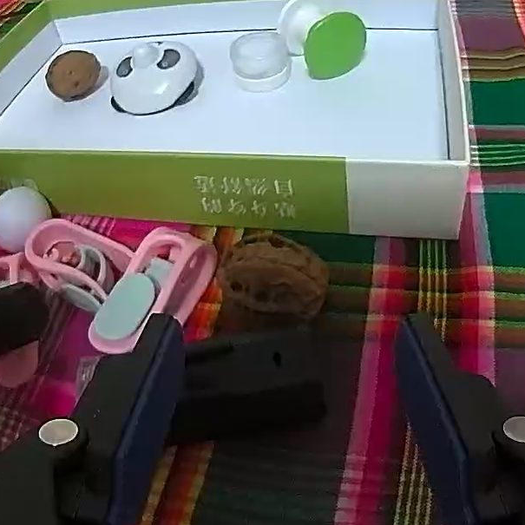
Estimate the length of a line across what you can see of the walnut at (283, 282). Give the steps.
Real size ≈ 3.2 cm
Opposite edges: (218, 282), (329, 282)
Apparent size = 329 − 218 = 111 px
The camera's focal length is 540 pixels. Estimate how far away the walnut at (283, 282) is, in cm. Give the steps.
Distance = focal length × real size ÷ apparent size = 540 × 3.2 ÷ 111 = 15.6 cm
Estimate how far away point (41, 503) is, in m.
0.059
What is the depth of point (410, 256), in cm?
17.2
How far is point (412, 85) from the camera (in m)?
0.238
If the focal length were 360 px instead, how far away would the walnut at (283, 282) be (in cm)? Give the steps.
Distance = focal length × real size ÷ apparent size = 360 × 3.2 ÷ 111 = 10.4 cm
